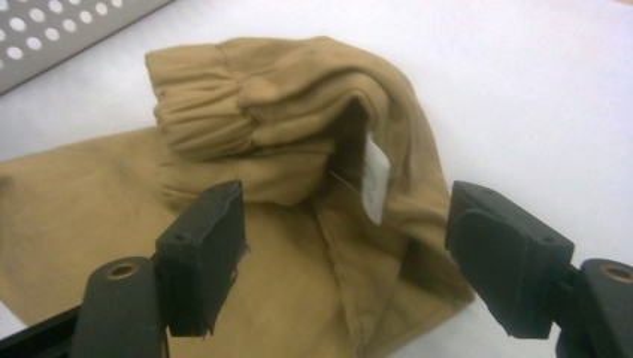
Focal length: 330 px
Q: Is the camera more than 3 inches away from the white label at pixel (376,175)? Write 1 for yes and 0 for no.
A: 1
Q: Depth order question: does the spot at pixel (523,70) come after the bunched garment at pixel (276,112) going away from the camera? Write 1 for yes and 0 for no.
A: 1
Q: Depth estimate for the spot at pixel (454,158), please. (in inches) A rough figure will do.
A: 8 inches
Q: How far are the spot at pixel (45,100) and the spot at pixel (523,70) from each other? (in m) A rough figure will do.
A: 0.36 metres
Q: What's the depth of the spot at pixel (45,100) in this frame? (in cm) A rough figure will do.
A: 25 centimetres
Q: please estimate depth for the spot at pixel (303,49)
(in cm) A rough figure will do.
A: 15 centimetres
